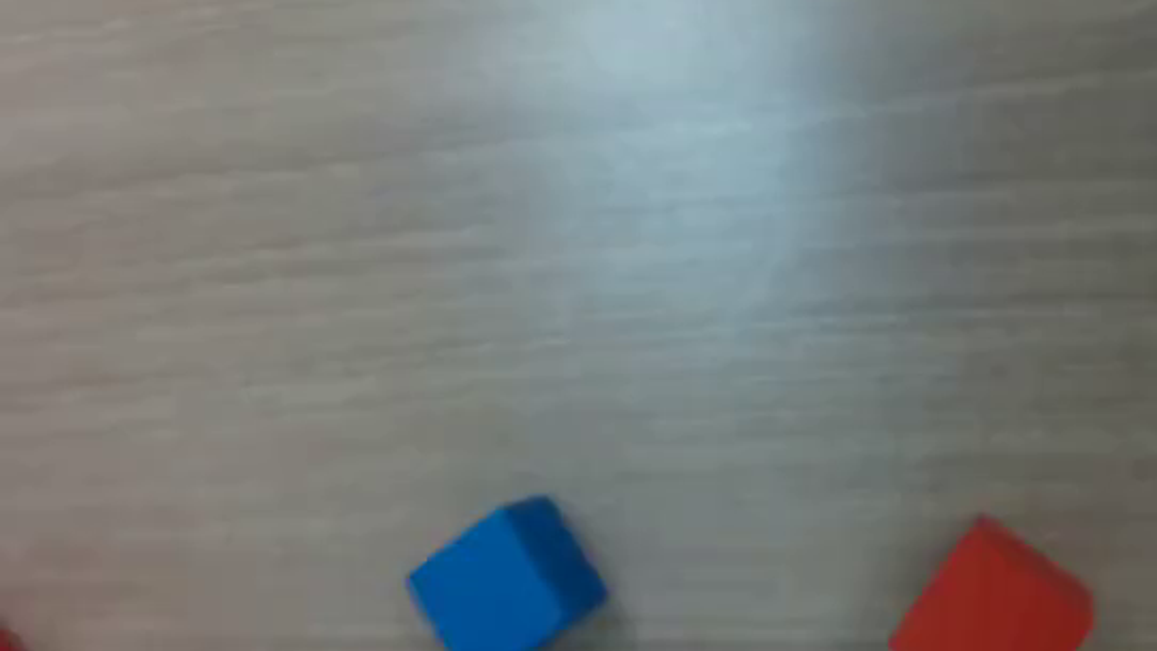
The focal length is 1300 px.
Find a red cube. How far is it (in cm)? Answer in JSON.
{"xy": [997, 620], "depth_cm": 22.3}
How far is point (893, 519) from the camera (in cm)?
25.4
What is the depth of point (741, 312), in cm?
26.1
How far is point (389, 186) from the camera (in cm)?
28.3
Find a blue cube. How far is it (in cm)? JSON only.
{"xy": [500, 592], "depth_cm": 25.1}
